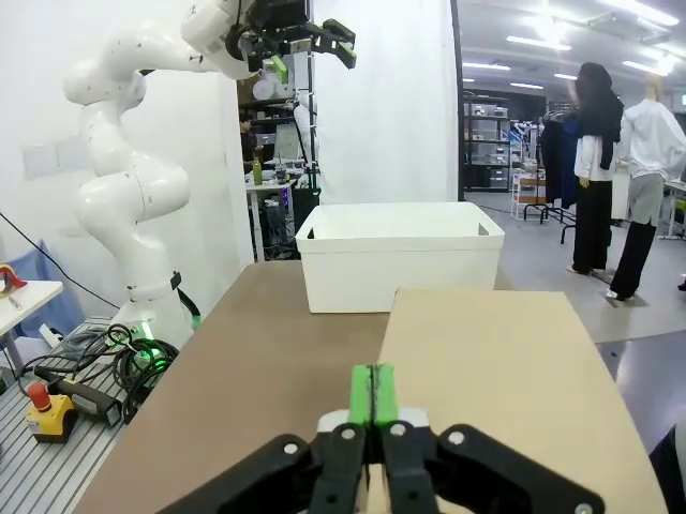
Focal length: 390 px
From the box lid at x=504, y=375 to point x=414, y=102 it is 212.6 centimeters.
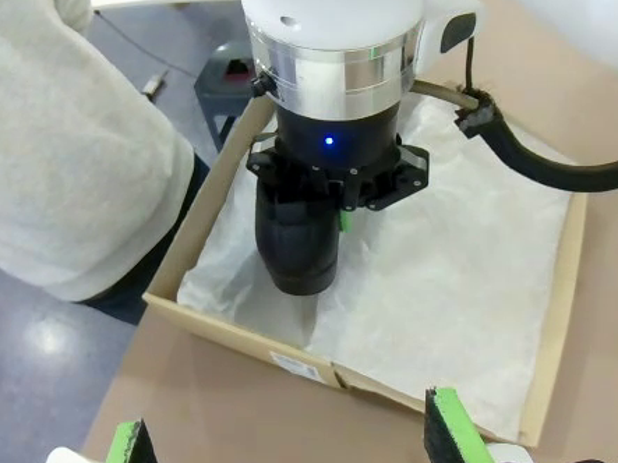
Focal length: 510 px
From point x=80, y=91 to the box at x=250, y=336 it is 39.2 centimeters.
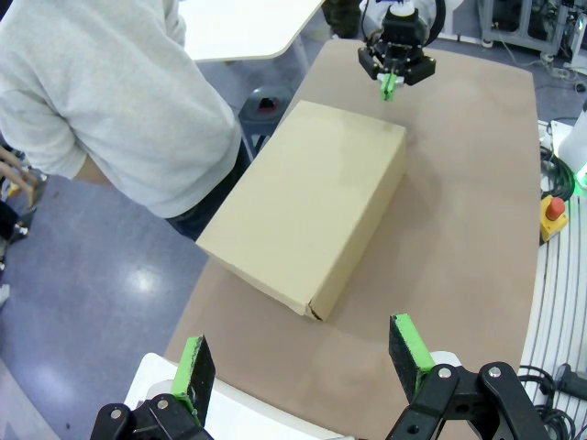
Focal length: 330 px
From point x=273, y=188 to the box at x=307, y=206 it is 6.9 centimeters.
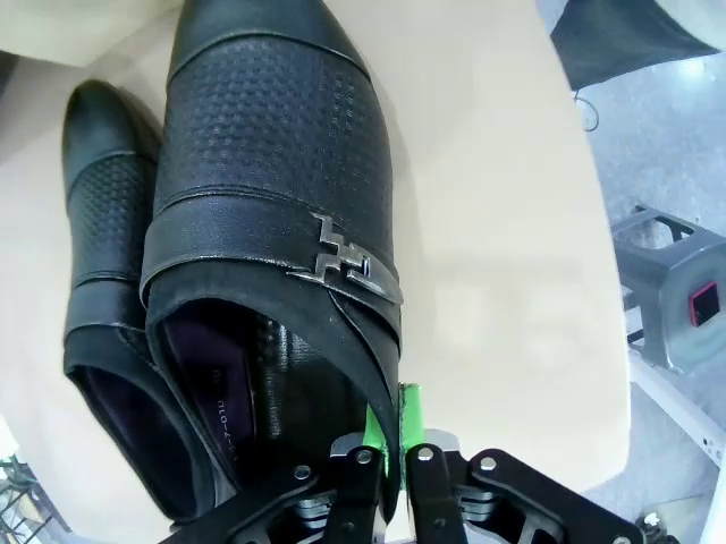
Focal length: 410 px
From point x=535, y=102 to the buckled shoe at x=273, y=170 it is 16.2 centimeters.
